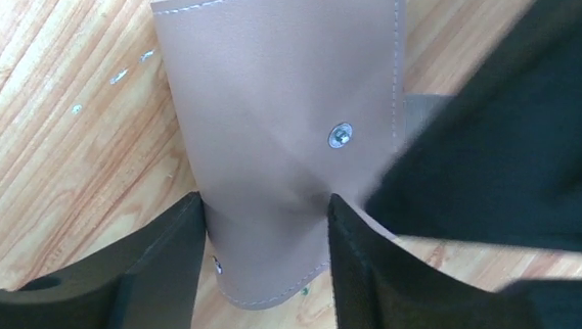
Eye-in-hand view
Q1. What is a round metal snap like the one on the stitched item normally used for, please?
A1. It is normally used to fasten something closed.

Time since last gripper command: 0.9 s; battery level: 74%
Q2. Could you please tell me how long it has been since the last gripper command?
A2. 0.9 s

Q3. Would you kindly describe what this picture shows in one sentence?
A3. A flat, brownish-grey stitched item with metal snaps lies on a wood-grain surface between two black gripper fingers, with a blurry black object at the right.

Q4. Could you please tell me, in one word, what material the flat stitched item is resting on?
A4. Wood

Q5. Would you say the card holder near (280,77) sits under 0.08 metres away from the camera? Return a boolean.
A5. false

